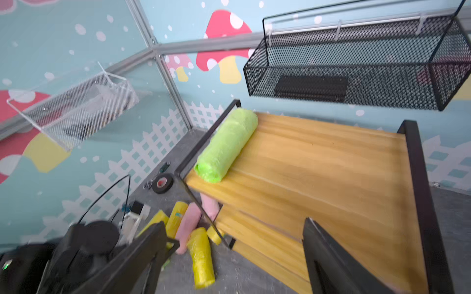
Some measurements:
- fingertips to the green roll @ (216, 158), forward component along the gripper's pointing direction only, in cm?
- 14.2 centimeters.
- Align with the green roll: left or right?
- My answer: left.
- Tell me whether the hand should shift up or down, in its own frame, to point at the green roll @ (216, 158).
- You'd move down.
